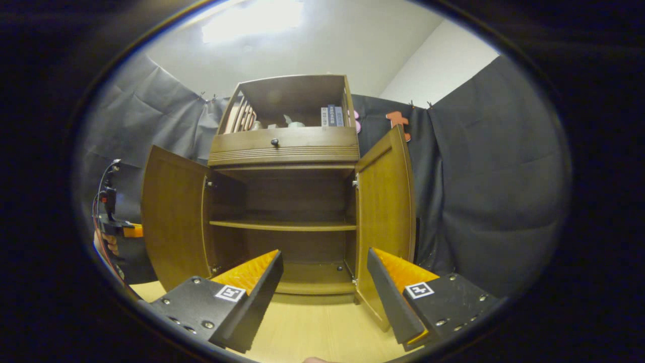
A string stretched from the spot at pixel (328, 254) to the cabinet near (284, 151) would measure 0.632 metres.
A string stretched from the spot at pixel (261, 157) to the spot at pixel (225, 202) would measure 0.284 metres.
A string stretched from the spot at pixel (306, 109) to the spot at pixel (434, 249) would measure 1.414 metres.
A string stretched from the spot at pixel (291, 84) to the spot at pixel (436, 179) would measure 1.171 metres.
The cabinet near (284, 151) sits 0.507 metres from the camera.
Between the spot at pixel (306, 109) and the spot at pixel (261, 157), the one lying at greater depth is the spot at pixel (306, 109).
